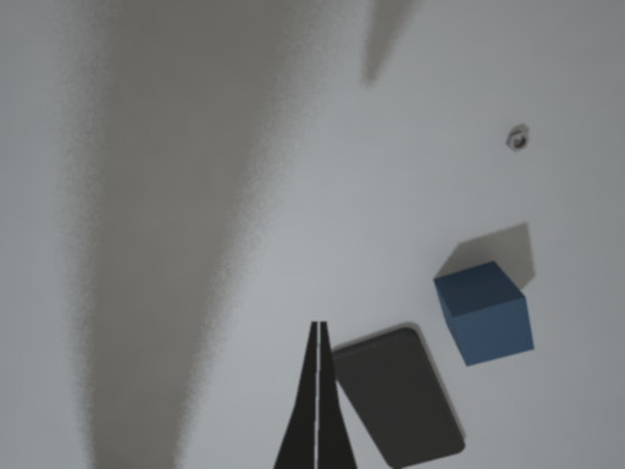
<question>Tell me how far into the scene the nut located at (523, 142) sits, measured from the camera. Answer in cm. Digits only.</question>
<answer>20.4</answer>
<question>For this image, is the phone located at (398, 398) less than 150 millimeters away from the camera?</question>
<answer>no</answer>
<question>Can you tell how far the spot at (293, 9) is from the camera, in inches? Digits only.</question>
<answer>7.1</answer>
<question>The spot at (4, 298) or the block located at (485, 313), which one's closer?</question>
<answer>block located at (485, 313)</answer>
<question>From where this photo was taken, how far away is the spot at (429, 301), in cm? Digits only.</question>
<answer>25.4</answer>
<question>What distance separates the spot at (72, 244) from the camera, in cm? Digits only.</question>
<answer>24.0</answer>
